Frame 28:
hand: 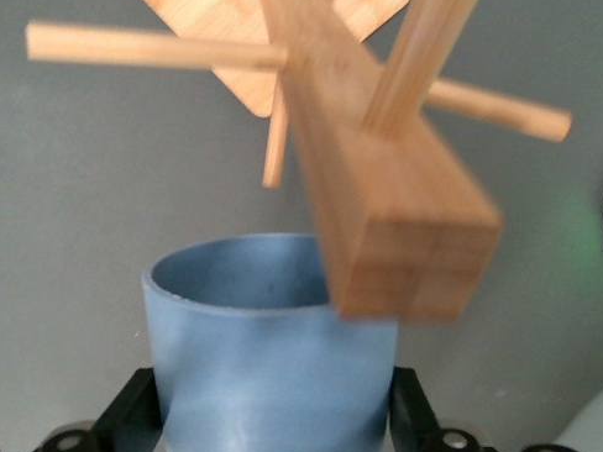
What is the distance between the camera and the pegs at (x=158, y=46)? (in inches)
6.1
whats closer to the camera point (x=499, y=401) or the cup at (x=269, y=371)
cup at (x=269, y=371)
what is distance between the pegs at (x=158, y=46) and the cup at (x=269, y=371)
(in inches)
4.3
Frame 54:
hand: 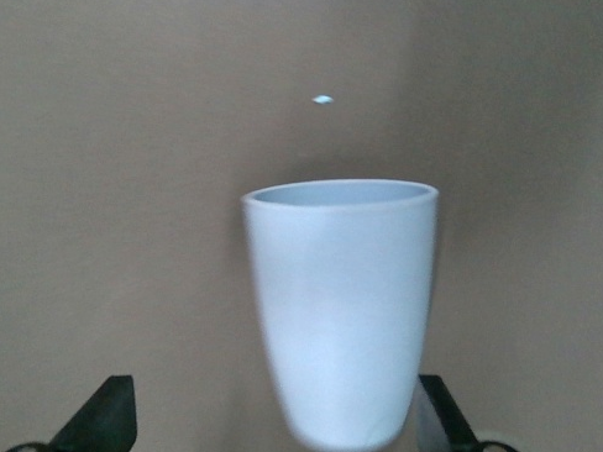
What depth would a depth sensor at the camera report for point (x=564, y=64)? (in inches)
9.4
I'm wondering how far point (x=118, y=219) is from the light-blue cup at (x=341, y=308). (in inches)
4.5
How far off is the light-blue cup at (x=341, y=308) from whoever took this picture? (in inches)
8.6
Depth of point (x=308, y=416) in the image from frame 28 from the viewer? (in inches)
4.6
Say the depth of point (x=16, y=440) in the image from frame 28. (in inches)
25.8
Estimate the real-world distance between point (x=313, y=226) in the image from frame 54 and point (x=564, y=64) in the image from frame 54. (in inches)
6.0
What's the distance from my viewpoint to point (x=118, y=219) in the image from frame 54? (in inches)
9.1
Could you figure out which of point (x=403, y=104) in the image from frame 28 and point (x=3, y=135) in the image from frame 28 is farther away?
point (x=3, y=135) in the image from frame 28
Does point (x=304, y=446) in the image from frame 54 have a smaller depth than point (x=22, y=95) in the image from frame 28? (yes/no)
Yes
